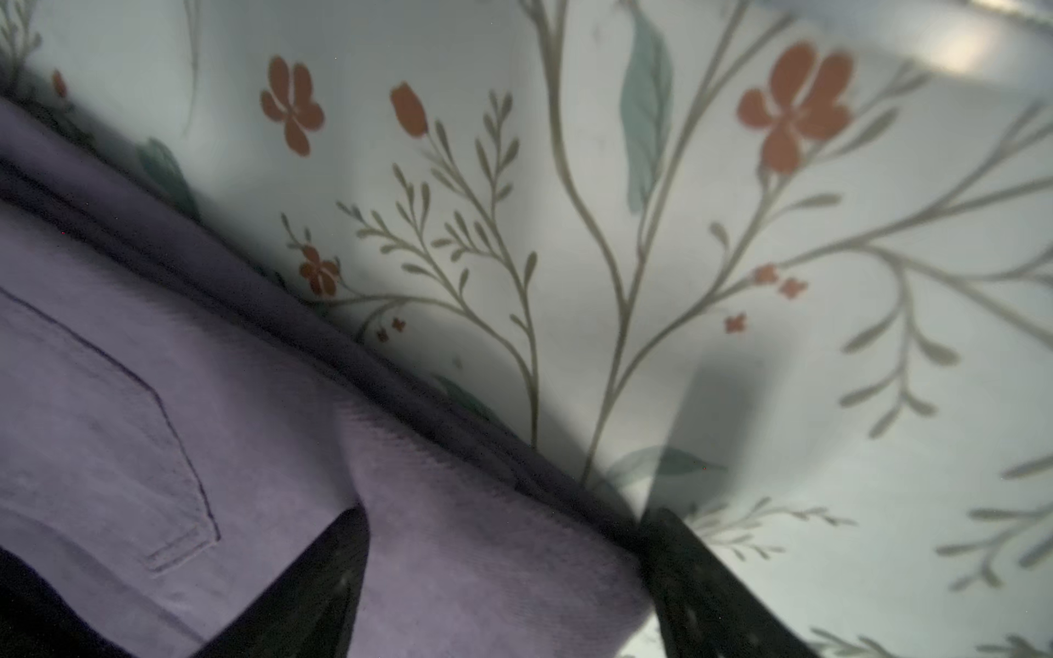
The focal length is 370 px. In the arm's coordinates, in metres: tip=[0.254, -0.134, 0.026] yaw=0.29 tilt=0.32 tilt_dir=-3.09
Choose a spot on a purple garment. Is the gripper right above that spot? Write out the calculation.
Purple garment: at (283, 430)
Where the gripper would land: (504, 531)
Error right in the picture ≈ -0.061 m
Error up in the picture ≈ 0.018 m
Picture right, in the arm's axes = (cos(yaw), sin(yaw)) = (cos(0.29), sin(0.29)) = (0.958, 0.286)
Picture up, in the arm's axes = (-sin(yaw), cos(yaw)) = (-0.286, 0.958)
Move = error right · picture right + error up · picture up = -0.061 · (0.958, 0.286) + 0.018 · (-0.286, 0.958) = (-0.064, 0.000) m
Target = tip + move = (0.254, -0.134) + (-0.064, 0.000) = (0.190, -0.134) m
Length of the move = √((-0.064)² + 0.000²) = 0.064 m
Lined up (within 0.02 m)? 0.064 ≥ 0.02, so no
